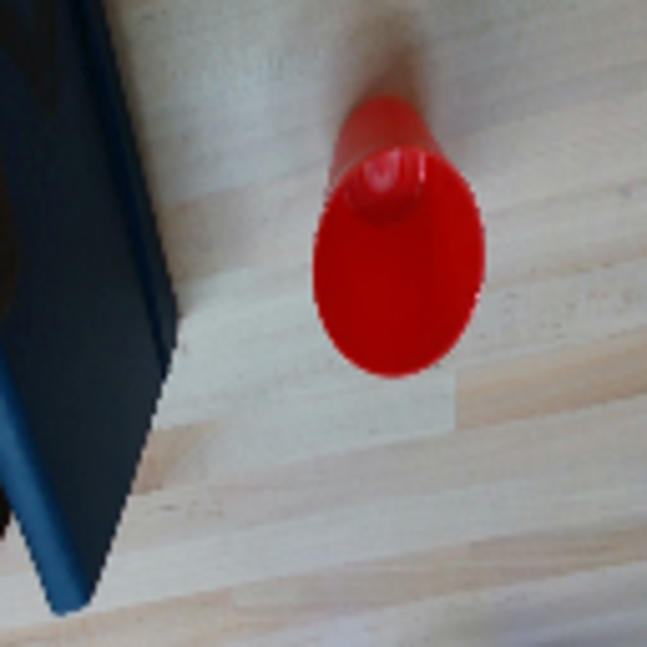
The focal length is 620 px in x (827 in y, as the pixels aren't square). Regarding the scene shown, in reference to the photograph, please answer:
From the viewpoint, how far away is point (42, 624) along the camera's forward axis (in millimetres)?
439

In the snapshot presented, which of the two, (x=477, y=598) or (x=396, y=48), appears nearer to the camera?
(x=396, y=48)

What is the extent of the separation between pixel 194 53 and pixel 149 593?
0.894 feet

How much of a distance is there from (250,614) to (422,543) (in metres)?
0.125

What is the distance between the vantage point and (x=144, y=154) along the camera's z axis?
1.021 feet

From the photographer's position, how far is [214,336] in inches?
13.87

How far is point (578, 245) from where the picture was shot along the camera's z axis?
0.334 metres

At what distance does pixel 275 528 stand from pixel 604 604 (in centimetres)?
22.9

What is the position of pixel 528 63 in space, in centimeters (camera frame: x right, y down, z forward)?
(9.7, -9.3, 30.1)

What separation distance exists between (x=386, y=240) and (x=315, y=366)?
0.078m

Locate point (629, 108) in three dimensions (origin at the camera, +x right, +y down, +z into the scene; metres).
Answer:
(0.149, -0.078, 0.309)

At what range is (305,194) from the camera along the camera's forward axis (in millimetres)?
324

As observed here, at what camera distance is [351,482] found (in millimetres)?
391

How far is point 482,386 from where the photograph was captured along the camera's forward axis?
36.5 cm

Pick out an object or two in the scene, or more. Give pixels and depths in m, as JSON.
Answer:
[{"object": "red cup", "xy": [396, 245], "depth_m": 0.307}]

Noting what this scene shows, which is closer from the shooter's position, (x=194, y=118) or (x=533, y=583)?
(x=194, y=118)

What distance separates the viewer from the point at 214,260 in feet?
1.100
